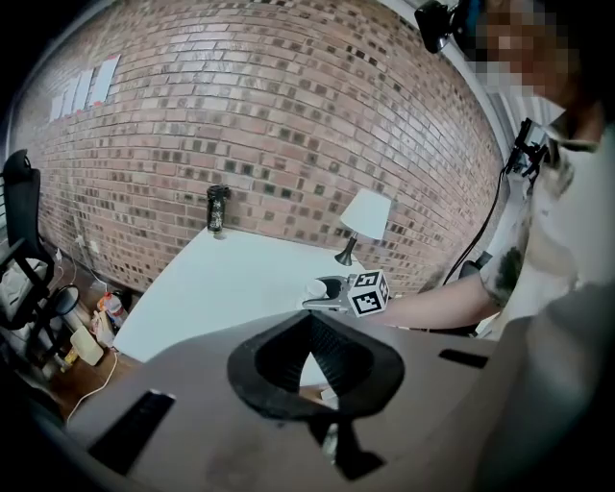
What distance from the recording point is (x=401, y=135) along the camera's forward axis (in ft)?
1.91

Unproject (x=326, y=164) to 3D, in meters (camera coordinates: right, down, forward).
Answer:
(0.081, -0.358, 0.606)

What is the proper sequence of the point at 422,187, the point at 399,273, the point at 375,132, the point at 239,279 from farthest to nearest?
1. the point at 399,273
2. the point at 422,187
3. the point at 375,132
4. the point at 239,279

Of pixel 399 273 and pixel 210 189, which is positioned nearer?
pixel 210 189

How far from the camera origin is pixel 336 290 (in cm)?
38.9

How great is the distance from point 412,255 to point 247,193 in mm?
1235

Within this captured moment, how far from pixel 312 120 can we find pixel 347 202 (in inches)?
16.24

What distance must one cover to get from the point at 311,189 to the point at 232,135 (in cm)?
42.0

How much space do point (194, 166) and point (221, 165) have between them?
0.13m

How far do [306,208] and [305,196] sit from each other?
5.6 cm

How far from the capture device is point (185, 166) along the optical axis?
47.8 centimetres

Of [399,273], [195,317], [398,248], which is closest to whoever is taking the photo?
[195,317]

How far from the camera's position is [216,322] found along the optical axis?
273mm

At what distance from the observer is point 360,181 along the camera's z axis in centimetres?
66.9

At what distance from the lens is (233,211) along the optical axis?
623mm

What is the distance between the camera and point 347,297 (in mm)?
315

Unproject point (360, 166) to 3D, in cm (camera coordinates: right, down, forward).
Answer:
(25.5, -37.6, 63.4)

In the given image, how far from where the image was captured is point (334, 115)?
505 mm

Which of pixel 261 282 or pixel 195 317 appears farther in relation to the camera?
pixel 261 282

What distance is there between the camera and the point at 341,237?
0.81 m

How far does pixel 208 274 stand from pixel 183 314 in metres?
0.15

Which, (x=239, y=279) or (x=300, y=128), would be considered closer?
(x=239, y=279)

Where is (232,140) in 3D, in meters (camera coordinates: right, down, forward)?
(-0.313, -0.424, 0.481)
